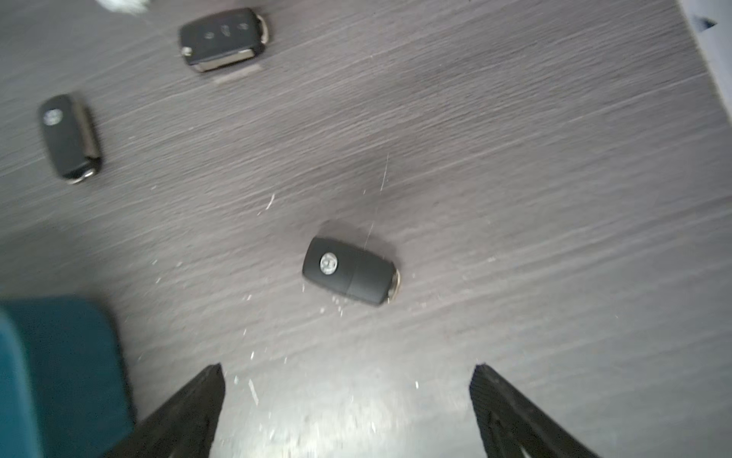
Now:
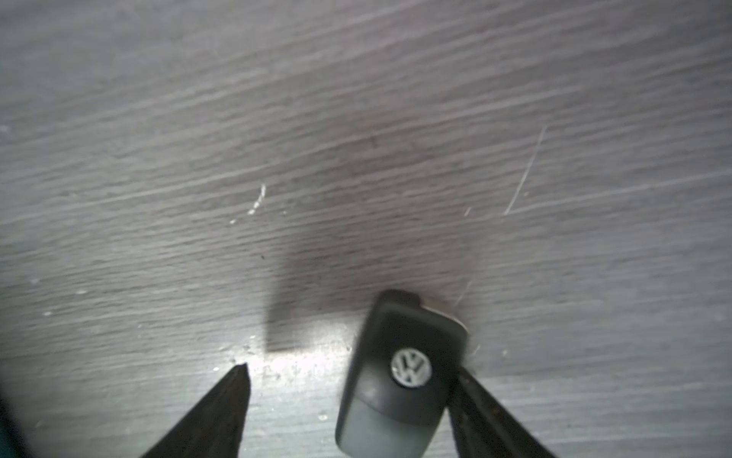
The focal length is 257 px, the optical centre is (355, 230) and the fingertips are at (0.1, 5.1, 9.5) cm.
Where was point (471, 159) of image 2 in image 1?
[361, 169]
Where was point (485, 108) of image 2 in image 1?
[362, 150]
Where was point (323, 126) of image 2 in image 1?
[297, 166]
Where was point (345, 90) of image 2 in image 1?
[306, 150]
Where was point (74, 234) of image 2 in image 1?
[179, 232]
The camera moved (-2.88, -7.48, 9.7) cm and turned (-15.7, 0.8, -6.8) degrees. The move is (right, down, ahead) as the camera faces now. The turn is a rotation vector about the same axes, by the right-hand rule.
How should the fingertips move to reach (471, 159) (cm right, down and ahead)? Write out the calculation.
In image 1: (361, 169)
Lens distortion: small
Corrected for the turn = (361, 169) rotated by (15.7, -0.8, 6.8) degrees = (370, 89)
Disparity in x = 370 − 471 = -101 px
Pixels from centre = 370 − 355 = 15 px
Depth = (focal length × move right − pixels from centre × move ahead) ÷ disparity = (257 × (-2.88) − 15 × 9.7) ÷ (-101) = (-740.16 − 145.5) ÷ (-101) = -885.66 ÷ (-101) = 8.8 cm
Right of the camera = (x − centre x) × depth ÷ focal length = (471 − 355) × 8.8 ÷ 257 = 4.0 cm
Down from the camera = (y − centre y) × depth ÷ focal length = (159 − 230) × 8.8 ÷ 257 = -2.4 cm
From the fingertips = (right, down, depth) − fingertips = (4.0, -2.4, 8.8) − (0.1, 5.1, 9.5) = (3.9, -7.5, -0.7) cm
Between the fingers? no
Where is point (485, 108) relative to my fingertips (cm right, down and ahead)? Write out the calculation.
In image 1: (362, 150)
Lens distortion: small
Corrected for the turn = (362, 150) rotated by (15.7, -0.8, 6.8) degrees = (374, 65)
Disparity in x = 374 − 485 = -111 px
Pixels from centre = 374 − 355 = 19 px
Depth = (focal length × move right − pixels from centre × move ahead) ÷ disparity = (257 × (-2.88) − 19 × 9.7) ÷ (-111) = (-740.16 − 184.3) ÷ (-111) = -924.46 ÷ (-111) = 8.3 cm
Right of the camera ≈ 4.2 cm
Down from the camera ≈ -3.7 cm
From the fingertips = (right, down, depth) − fingertips = (4.2, -3.7, 8.3) − (0.1, 5.1, 9.5) = (4.1, -8.8, -1.2) cm
Between the fingers? no
